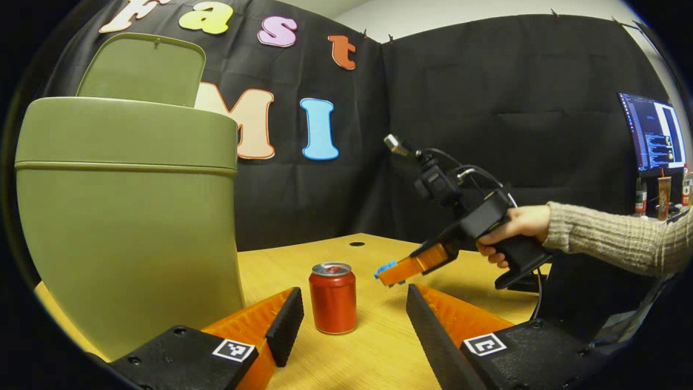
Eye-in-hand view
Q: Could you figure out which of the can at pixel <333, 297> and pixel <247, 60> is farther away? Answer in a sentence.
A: In terms of distance to the camera, between the can at pixel <333, 297> and pixel <247, 60> the larger belongs to pixel <247, 60>.
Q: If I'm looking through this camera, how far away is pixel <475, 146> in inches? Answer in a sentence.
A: From the look of it, pixel <475, 146> is 34.6 inches from the camera.
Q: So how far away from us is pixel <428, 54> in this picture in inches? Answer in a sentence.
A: Pixel <428, 54> sits 37.1 inches from the camera.
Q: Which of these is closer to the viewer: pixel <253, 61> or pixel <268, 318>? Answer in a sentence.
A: Weighing pixel <253, 61> against pixel <268, 318> for camera distance, the nearer is pixel <268, 318>.
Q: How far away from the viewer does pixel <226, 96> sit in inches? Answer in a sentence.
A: The camera depth at pixel <226, 96> is 25.9 inches.
